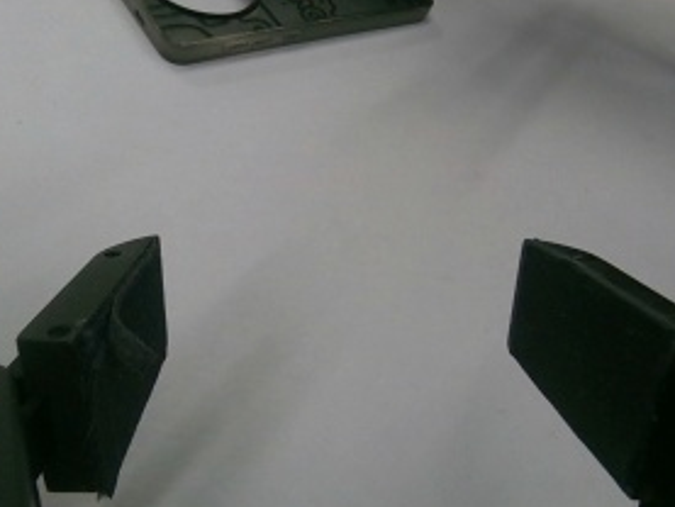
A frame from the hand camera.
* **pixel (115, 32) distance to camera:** 219 mm.
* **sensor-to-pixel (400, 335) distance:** 184 mm.
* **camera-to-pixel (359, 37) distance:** 277 mm.
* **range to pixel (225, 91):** 222 mm.
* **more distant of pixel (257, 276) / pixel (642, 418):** Pixel (257, 276).
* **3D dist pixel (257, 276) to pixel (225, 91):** 92 mm.
